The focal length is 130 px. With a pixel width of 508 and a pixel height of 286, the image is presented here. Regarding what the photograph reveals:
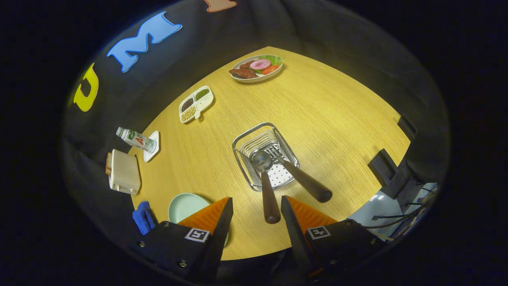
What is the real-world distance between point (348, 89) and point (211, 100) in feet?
1.473

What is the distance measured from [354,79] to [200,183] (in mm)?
582

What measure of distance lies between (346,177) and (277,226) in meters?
0.174

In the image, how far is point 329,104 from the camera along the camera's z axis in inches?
11.03

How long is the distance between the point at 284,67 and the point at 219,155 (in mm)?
418

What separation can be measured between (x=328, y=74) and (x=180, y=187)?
2.005 ft

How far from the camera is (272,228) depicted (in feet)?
0.677

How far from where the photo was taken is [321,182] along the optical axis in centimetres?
21.7

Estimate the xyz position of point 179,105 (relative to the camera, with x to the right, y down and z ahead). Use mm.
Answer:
(-329, -198, 499)

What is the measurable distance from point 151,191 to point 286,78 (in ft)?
2.264

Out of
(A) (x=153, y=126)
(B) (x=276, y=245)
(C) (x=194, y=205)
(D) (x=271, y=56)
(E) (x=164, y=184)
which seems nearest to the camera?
(B) (x=276, y=245)

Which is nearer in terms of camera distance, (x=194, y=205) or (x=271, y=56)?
(x=194, y=205)

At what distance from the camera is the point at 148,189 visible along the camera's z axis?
38.4 cm

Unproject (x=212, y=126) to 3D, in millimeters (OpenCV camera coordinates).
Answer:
(-123, -57, 381)

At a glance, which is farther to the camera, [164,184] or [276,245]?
[164,184]

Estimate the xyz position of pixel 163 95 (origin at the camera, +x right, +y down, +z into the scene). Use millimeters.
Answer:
(-477, -291, 525)

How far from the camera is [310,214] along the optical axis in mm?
93

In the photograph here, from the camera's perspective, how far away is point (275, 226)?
0.677 feet

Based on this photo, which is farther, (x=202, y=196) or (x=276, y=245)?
(x=202, y=196)

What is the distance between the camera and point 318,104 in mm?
293

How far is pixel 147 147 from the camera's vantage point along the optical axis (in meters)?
0.431

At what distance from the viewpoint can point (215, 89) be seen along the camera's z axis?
47.4 cm

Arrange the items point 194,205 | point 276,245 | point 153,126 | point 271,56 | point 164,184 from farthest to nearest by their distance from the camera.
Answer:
point 153,126, point 271,56, point 164,184, point 194,205, point 276,245
